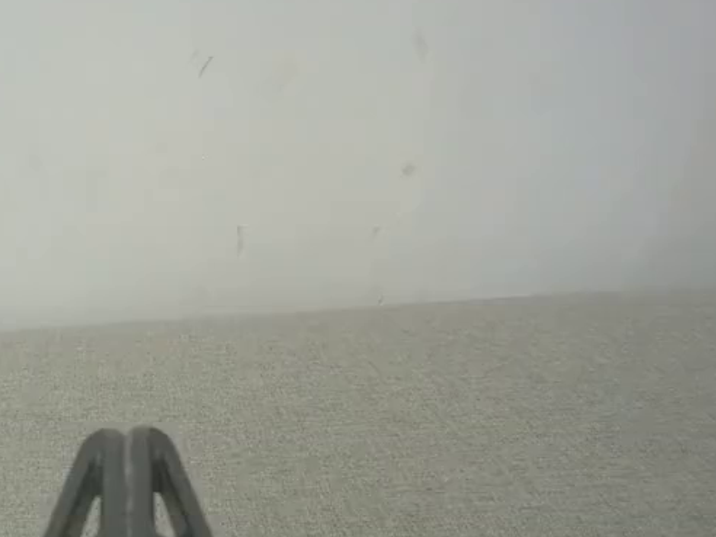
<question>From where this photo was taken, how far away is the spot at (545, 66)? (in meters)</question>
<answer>The camera is 0.572 m from the spot at (545, 66).</answer>
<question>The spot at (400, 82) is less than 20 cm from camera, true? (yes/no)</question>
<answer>no</answer>
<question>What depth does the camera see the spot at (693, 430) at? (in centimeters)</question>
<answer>It's about 36.8 cm away.</answer>
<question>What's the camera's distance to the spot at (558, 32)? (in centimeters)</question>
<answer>I'd say 56.3 cm.</answer>
